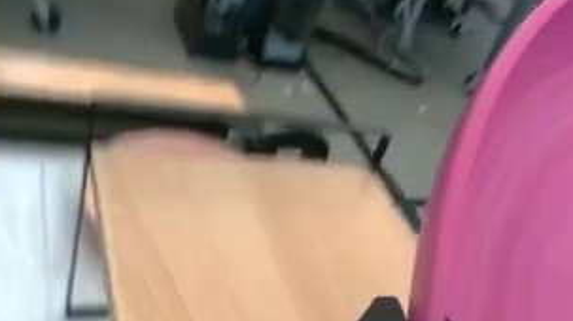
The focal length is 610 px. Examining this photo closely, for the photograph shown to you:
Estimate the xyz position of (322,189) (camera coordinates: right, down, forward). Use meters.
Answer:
(0.025, 0.020, 0.415)

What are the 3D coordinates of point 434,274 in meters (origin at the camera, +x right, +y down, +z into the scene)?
(0.022, 0.017, 0.090)

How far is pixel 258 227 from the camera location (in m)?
0.360

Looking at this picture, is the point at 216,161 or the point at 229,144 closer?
the point at 216,161

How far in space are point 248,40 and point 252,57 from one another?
83 millimetres

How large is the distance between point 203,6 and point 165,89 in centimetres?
215.2

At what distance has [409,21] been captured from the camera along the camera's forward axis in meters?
3.675

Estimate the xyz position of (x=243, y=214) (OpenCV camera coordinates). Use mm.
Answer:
(-25, 33, 366)

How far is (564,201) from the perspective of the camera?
0.137 metres

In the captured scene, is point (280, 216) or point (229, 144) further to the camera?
point (229, 144)

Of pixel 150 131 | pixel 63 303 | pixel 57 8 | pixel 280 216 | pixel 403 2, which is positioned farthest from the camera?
pixel 403 2

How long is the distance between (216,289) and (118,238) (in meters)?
0.058

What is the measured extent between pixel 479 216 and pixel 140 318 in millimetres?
197

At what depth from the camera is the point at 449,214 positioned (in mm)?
96

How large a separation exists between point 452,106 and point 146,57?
158.5 cm

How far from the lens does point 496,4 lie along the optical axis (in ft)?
12.446

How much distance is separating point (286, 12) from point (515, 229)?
2914 mm

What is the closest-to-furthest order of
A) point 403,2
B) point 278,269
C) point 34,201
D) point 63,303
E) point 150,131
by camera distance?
1. point 278,269
2. point 63,303
3. point 34,201
4. point 150,131
5. point 403,2

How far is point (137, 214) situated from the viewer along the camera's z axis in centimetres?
34.0

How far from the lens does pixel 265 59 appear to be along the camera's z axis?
301.3cm

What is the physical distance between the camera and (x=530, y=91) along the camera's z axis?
132 mm

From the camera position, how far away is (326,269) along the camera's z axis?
346mm

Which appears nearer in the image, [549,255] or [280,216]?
[549,255]
